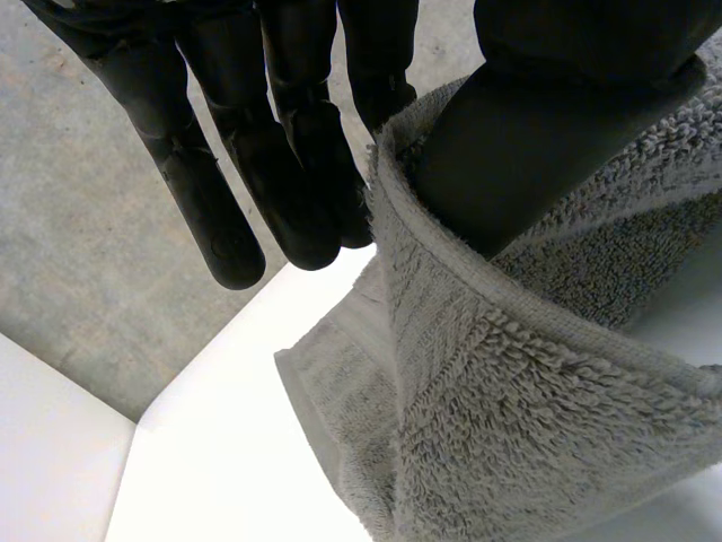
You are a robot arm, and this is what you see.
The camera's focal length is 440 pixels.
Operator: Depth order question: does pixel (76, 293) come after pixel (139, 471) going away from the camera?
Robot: Yes
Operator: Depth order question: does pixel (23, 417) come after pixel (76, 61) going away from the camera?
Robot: No
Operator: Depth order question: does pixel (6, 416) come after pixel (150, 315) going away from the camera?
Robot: No
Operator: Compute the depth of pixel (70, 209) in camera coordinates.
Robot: About 61.4 cm
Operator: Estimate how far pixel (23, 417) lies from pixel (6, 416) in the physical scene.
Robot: About 1.9 cm
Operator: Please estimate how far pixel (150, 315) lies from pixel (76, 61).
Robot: About 36.4 cm
